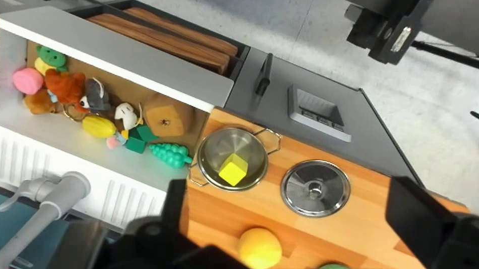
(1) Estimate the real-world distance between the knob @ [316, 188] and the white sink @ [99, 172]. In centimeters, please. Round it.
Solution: Close to 34 cm.
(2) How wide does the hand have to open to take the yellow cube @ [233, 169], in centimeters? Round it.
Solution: Something like 4 cm.
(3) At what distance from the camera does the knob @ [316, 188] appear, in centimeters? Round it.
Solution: It's about 54 cm away.
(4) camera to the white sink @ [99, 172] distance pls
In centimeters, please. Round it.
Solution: About 58 cm.
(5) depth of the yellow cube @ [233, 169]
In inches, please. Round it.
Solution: Maybe 20 in.
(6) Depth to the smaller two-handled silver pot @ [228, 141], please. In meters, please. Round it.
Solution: 0.52 m.
